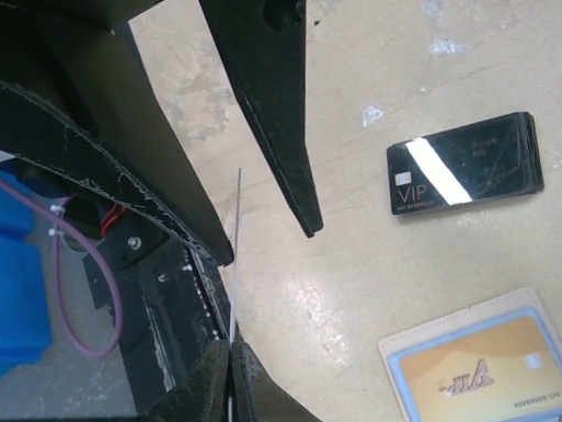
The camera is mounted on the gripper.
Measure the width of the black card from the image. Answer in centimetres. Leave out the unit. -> 5.3
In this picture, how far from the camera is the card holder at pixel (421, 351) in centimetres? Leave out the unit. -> 31.7
